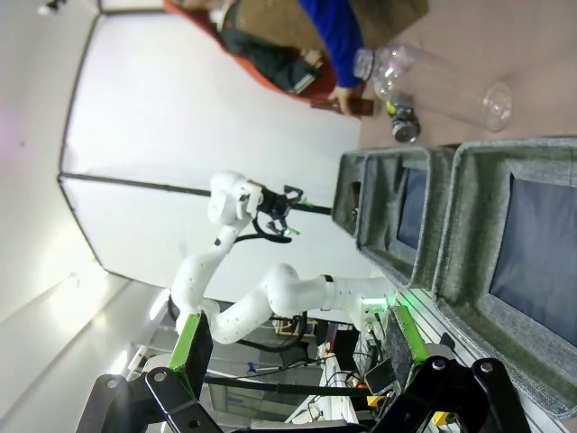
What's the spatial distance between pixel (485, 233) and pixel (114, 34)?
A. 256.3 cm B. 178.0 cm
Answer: B. 178.0 cm
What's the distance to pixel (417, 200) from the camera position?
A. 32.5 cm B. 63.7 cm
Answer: B. 63.7 cm
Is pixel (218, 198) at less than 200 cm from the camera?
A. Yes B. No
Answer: A. Yes
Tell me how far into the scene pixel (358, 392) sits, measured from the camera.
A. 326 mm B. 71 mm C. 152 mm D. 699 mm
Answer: D. 699 mm
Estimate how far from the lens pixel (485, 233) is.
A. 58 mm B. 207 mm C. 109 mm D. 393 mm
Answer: D. 393 mm
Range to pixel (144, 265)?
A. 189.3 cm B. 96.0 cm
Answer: A. 189.3 cm
